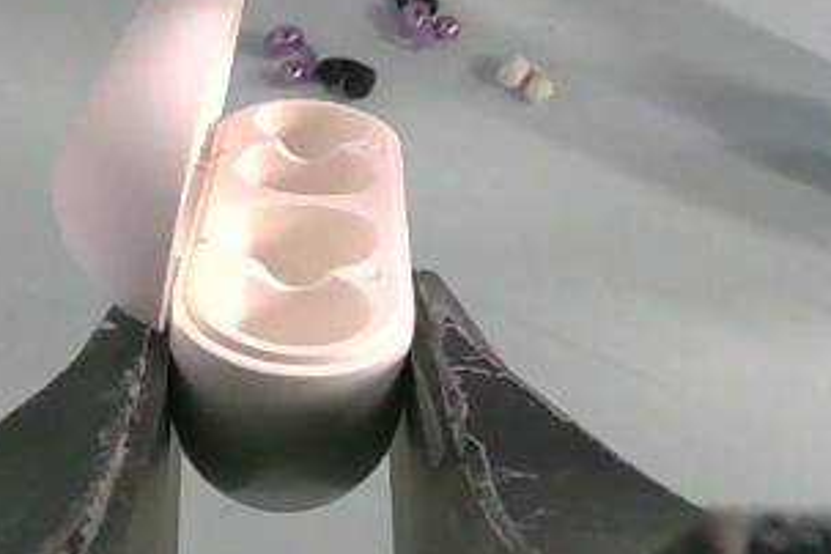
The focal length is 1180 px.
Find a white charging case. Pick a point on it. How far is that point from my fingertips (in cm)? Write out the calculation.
Where the fingertips would meet: pixel (303, 298), depth ≈ 14.9 cm
White charging case: pixel (231, 215), depth ≈ 12.0 cm
Forward = object depth − fingertip depth = 12.0 − 14.9 = -2.9 cm
Right of the fingertips ≈ -0.7 cm
Down from the fingertips ≈ -1.2 cm
Straight-line distance = √(forward² + right² + down²) = √((-2.9)² + (-0.7)² + (-1.2)²) = 3.2 cm
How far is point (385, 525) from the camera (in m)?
0.422
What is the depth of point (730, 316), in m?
0.518
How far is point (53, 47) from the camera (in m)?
0.525
